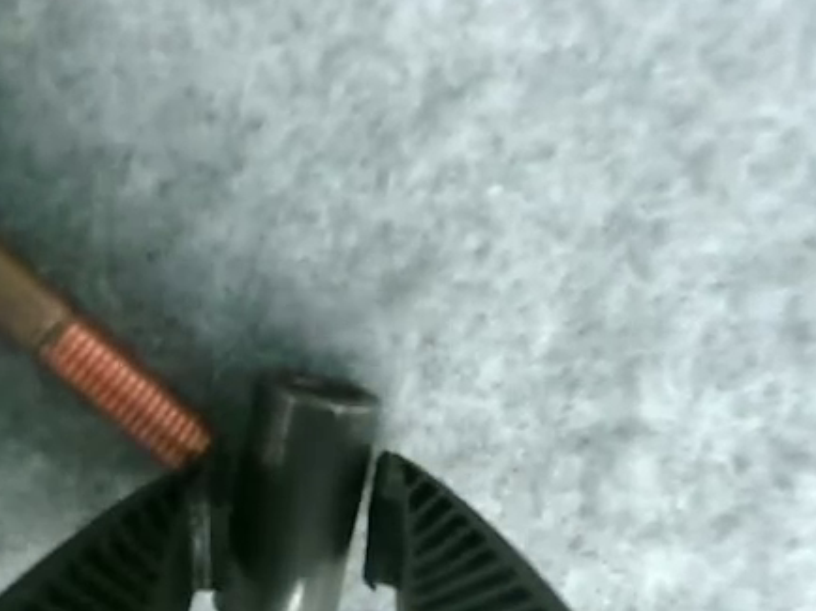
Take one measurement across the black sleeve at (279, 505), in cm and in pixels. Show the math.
True size ≈ 1.6 cm
Edges: (234, 495), (353, 522)
Apparent size = √((353 − 234)² + (522 − 495)²) = 122 px
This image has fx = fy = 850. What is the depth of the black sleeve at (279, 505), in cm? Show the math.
Depth = focal length × true size / apparent size = 850 × 1.6 / 122 = 11.1 cm
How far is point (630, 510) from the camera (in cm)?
12.3
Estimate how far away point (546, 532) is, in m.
0.124
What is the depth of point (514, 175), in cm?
11.6
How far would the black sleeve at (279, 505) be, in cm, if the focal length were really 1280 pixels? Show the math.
Depth = focal length × true size / apparent size = 1280 × 1.6 / 122 = 16.8 cm
